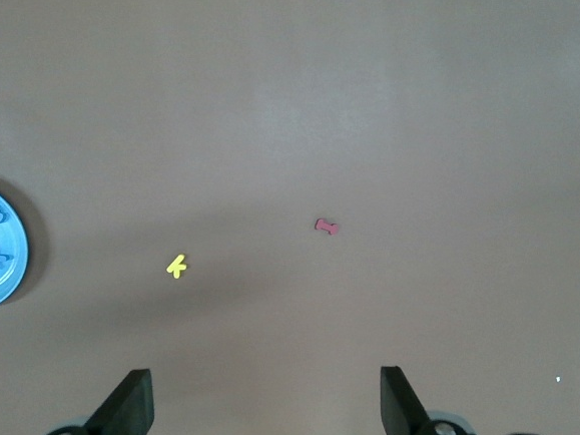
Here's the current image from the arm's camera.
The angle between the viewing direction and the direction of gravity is 10 deg.
